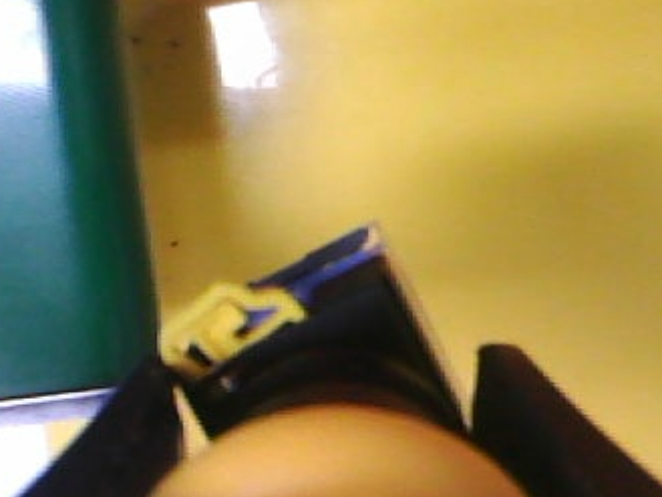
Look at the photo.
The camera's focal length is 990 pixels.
Measured point to point, the surface at column 272, row 69 and the surface at column 331, row 349 are 13 centimetres apart.
The distance from the camera to the surface at column 272, row 69 comes out to 24 centimetres.
From the lens, the surface at column 554, row 35 is about 24 centimetres away.
